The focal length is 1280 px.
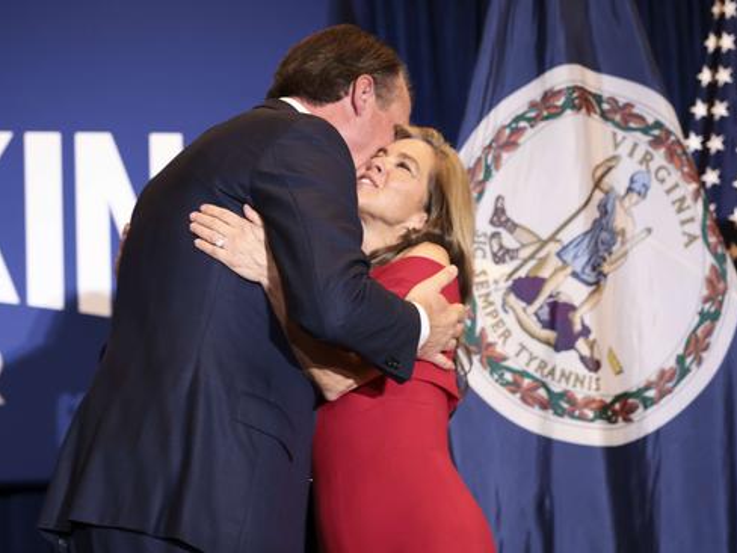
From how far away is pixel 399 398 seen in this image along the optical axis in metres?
2.60

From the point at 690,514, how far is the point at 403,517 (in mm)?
1770

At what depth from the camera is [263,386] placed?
6.83ft

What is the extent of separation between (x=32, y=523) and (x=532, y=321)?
167 centimetres

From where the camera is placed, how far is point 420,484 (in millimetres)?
2491

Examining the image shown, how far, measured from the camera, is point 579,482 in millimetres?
3941

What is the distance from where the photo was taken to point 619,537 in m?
3.96

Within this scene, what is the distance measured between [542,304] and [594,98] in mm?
670

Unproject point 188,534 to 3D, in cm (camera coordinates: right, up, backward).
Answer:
(-28, -40, -197)

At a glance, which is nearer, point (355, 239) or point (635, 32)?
point (355, 239)

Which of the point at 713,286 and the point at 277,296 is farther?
the point at 713,286

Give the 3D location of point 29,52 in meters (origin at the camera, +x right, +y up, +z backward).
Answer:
(-1.08, 0.71, -4.04)

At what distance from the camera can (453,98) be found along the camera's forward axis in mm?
4315

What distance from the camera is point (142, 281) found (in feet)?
6.98

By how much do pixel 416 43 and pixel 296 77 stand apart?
6.61ft

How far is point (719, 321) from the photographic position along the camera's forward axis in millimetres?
3988

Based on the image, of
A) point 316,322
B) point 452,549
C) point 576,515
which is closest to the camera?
point 316,322

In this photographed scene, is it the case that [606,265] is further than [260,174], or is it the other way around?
[606,265]

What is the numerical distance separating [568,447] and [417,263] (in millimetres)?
1465

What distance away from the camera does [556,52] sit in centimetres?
405

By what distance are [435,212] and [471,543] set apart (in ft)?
2.69

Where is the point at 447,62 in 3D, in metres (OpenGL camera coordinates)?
(0.27, 0.72, -4.33)

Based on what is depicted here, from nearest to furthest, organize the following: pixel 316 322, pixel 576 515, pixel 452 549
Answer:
pixel 316 322, pixel 452 549, pixel 576 515
